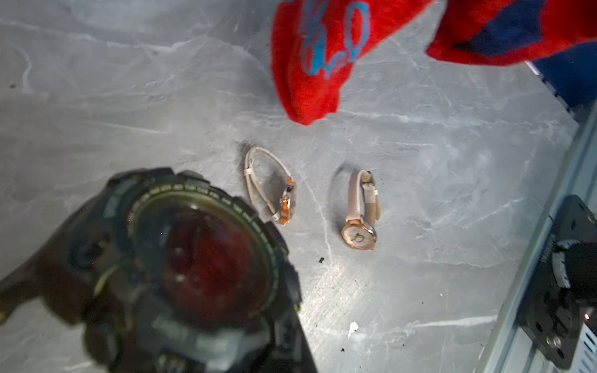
Input: Depth of point column 556, row 20 from the viewer, in cm? Number only.
Output: 14.2
Input: Roughly how much farther back than point column 250, row 353 is point column 259, row 99, in cm? Number only.
Output: 21.1
Input: Estimate how far from the lens point column 220, row 3 is. (in cm) Number only.
Output: 28.6
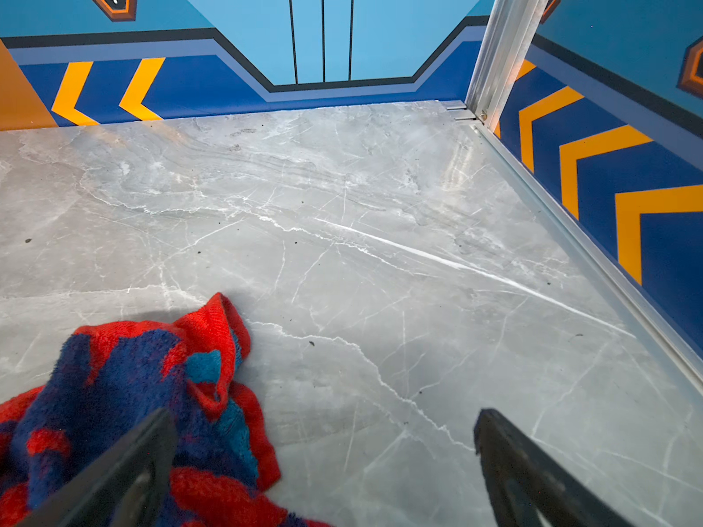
Input: Depth of point column 656, row 507 from the viewer, in cm? Number only.
Output: 15.0
Input: Roughly how much farther back than point column 410, row 435 is point column 54, row 117, in cm? Number only.
Output: 19.8
Input: Estimate how far from the lens point column 524, row 52 is. (in cm) Number only.
Output: 37.9
